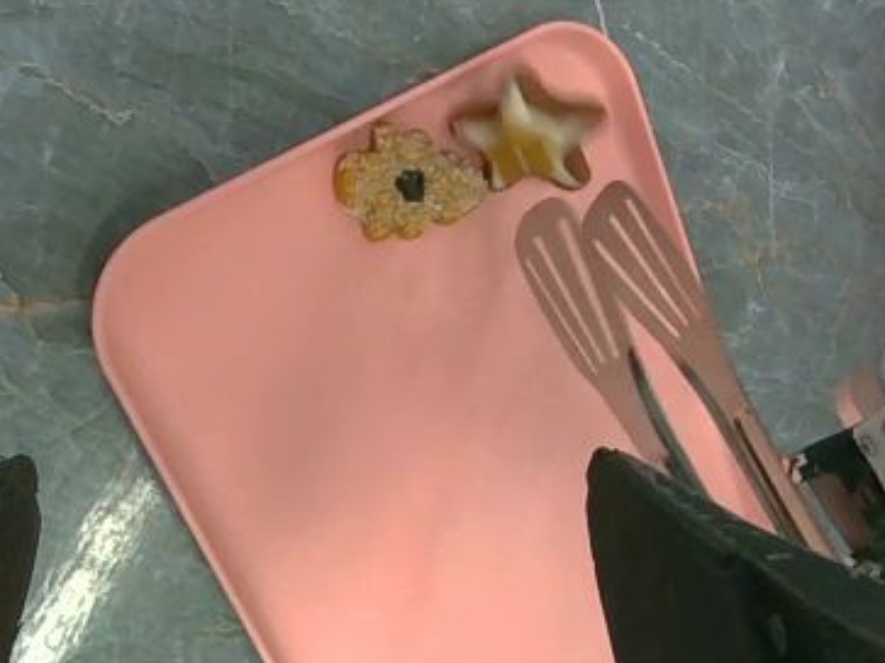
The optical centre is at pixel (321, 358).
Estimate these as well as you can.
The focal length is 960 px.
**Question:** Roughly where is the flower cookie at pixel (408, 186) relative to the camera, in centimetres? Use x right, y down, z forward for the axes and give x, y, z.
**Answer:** (2.9, -5.8, 32.2)

